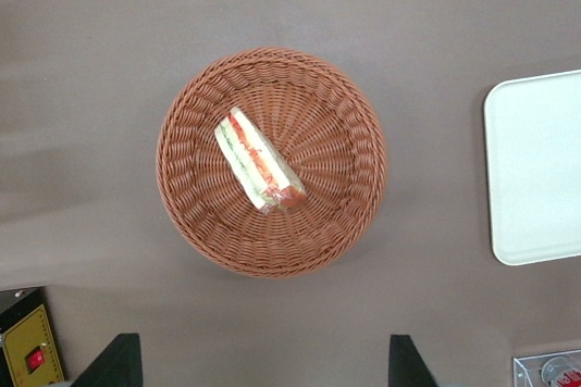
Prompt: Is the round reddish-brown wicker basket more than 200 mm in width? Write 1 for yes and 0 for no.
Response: 1

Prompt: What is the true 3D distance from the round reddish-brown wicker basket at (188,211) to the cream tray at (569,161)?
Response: 537 mm

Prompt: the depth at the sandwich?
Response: 490 mm

